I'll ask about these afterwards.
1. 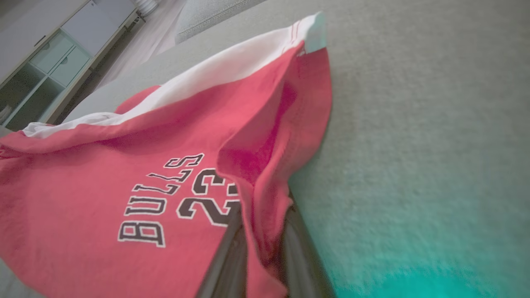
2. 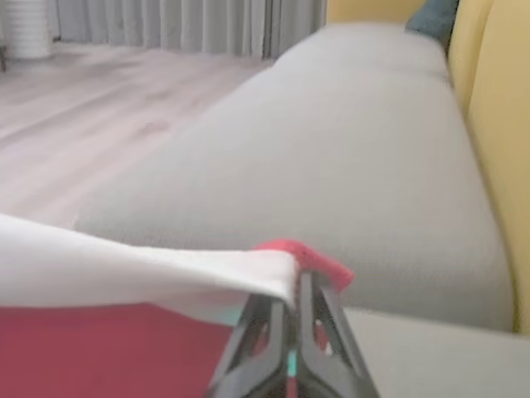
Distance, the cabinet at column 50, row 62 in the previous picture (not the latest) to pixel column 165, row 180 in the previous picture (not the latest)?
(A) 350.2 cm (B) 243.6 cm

B

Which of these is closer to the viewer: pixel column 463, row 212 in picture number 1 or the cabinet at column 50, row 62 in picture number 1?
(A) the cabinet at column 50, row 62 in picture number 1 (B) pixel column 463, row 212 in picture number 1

B

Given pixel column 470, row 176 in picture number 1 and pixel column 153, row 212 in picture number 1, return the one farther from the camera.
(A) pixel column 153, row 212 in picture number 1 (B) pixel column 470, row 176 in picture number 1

A

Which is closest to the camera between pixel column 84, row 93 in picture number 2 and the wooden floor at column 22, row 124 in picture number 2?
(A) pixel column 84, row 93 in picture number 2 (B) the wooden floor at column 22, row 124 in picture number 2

B

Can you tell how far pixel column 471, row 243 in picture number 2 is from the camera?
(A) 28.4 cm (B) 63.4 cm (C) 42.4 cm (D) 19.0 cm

B

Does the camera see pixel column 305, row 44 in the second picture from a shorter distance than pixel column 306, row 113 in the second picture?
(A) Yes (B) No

B

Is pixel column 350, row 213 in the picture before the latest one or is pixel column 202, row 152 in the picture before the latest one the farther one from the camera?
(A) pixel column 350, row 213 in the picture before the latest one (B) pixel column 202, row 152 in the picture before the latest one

B

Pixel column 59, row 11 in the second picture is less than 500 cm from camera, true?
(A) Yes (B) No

A

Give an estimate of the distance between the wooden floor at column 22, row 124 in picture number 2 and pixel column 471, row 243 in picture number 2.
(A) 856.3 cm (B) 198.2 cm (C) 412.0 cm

B

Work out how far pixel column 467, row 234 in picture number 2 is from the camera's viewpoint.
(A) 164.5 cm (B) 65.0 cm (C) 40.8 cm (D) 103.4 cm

B

